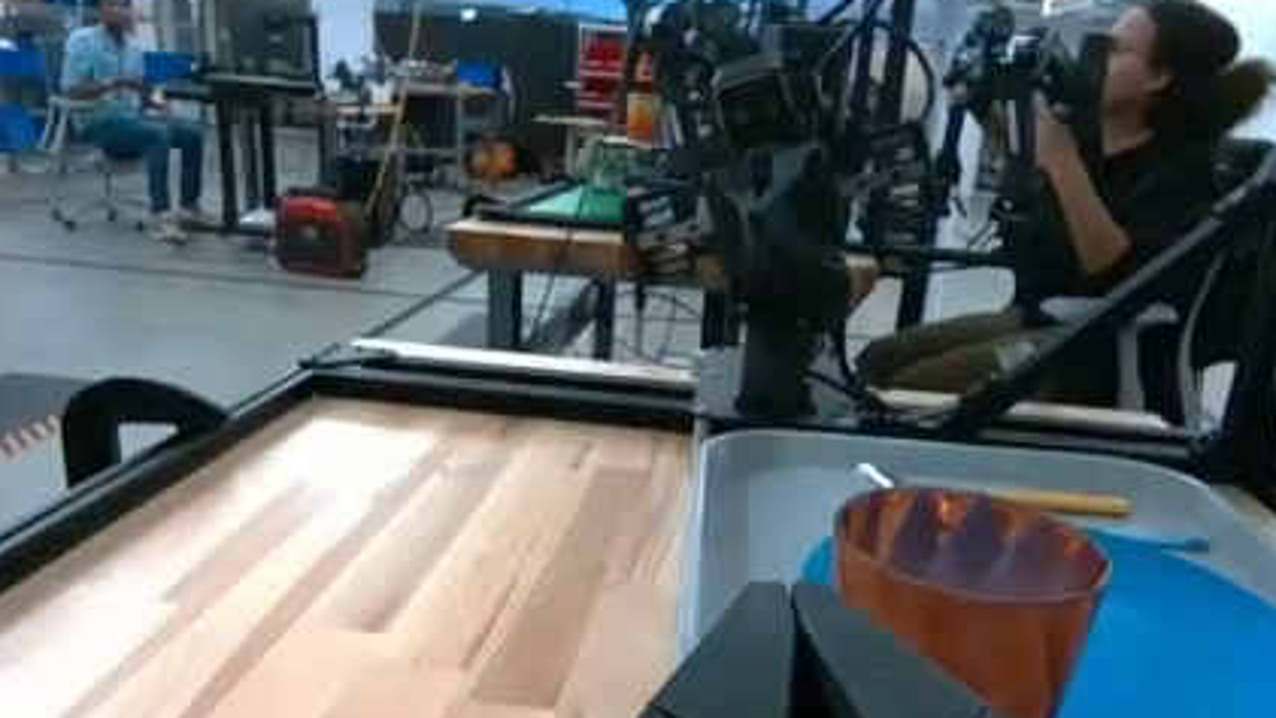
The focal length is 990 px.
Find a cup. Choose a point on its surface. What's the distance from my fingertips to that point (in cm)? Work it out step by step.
Where the fingertips would meet: at (798, 631), depth ≈ 11.0 cm
Cup: at (974, 568), depth ≈ 36.4 cm
Ahead = object depth − fingertip depth = 36.4 − 11.0 = 25.4 cm
Right of the fingertips ≈ 8.9 cm
Down from the fingertips ≈ 2.1 cm
Total distance = √(ahead² + right² + down²) = √(25.4² + 8.9² + 2.1²) = 27.0 cm
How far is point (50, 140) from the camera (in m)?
4.928
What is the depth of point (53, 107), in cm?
485.7
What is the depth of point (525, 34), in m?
4.909
